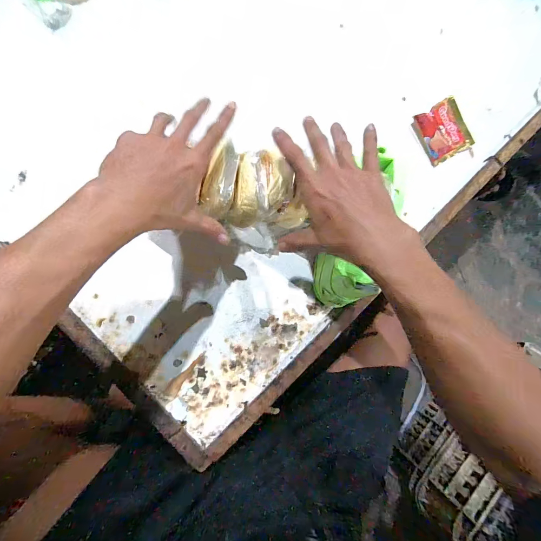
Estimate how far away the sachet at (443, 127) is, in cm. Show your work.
Edges: (432, 106), (456, 154)
True size: about 8.7 cm
Apparent size = sqrt((456 - 432)^2 + (154 - 106)^2) = 54 px
Focal length: about 310 px
Depth = focal length * true size / apparent size = 310 * 8.7 / 54 = 49.9 cm
